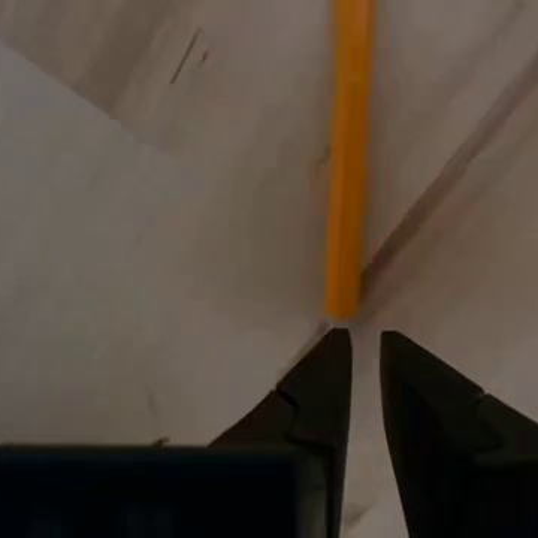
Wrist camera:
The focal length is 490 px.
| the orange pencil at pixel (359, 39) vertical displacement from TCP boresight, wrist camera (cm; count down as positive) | -6.7 |
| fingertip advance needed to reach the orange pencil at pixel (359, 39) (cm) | 1.0 |
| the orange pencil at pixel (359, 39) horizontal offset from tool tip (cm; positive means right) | -0.4 |
